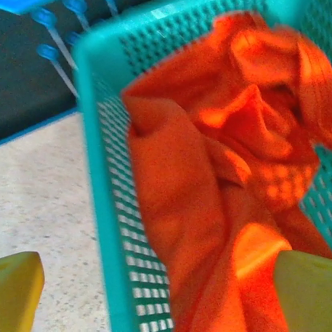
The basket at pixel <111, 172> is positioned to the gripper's left.
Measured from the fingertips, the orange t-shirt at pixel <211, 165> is 4.9 inches away.
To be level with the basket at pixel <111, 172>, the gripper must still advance 5.0 inches.
